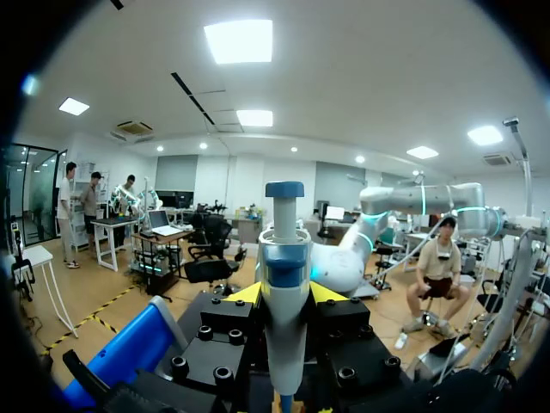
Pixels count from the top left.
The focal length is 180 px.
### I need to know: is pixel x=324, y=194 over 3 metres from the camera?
Yes.

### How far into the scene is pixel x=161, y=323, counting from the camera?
I'd say 0.19 metres.

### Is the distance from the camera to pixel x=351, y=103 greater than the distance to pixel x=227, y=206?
No.

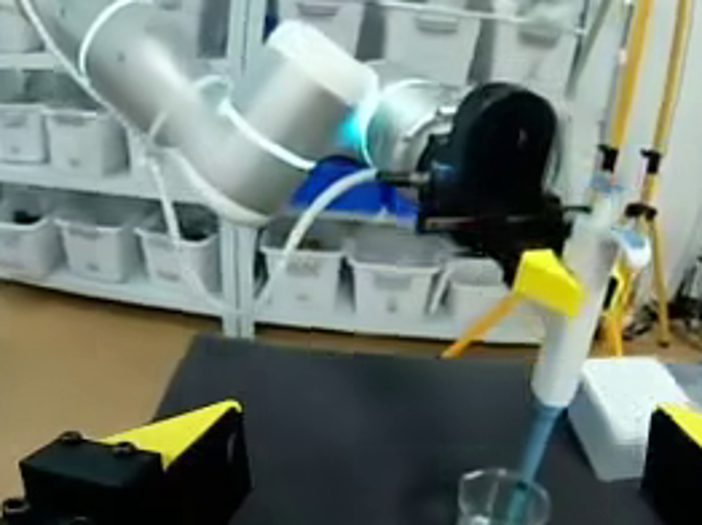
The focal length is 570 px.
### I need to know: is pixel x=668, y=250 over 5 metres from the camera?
No.

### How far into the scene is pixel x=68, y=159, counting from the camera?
I'd say 1.83 metres.

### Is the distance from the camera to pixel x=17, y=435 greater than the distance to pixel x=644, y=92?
No.

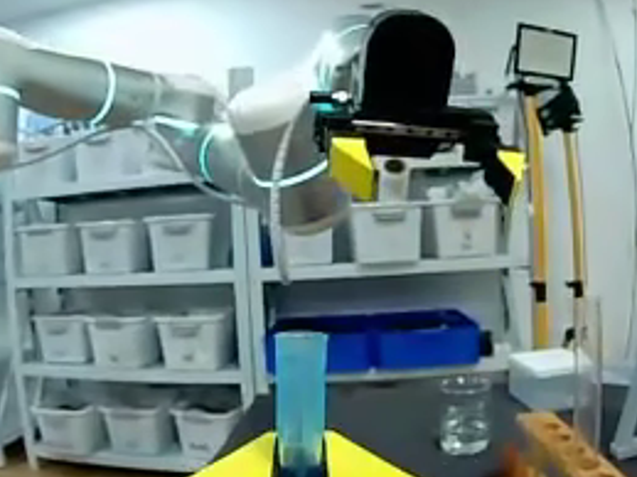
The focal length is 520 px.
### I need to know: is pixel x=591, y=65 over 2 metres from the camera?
Yes.

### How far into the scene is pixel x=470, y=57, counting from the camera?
I'd say 2.57 metres.

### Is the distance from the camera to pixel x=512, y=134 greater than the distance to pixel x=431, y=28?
Yes.

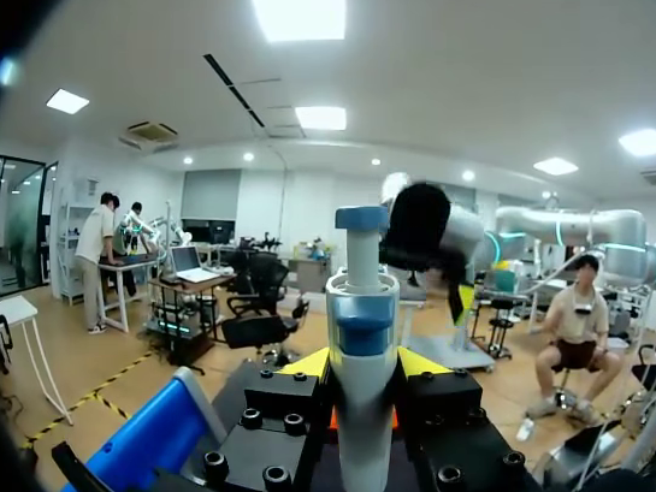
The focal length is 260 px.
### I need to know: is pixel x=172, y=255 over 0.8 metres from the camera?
Yes.

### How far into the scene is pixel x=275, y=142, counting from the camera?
I'd say 3.74 metres.

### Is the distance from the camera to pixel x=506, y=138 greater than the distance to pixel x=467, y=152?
No.

